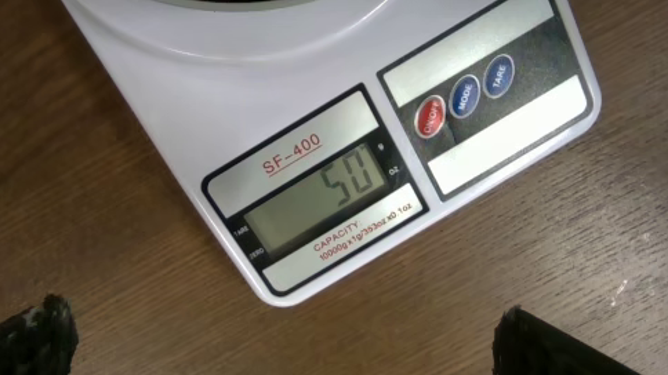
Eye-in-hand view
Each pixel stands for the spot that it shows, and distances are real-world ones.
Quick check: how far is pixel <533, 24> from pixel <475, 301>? Just about 11.5cm.
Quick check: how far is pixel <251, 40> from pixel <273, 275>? Just about 8.6cm.
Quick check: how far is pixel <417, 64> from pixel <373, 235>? Just about 6.5cm.
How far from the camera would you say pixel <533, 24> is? 16.5cm.
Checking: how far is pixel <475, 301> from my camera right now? Looks like 20.2cm.
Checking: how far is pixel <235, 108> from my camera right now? Maybe 15.2cm.
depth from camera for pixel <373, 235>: That's 17.4cm.
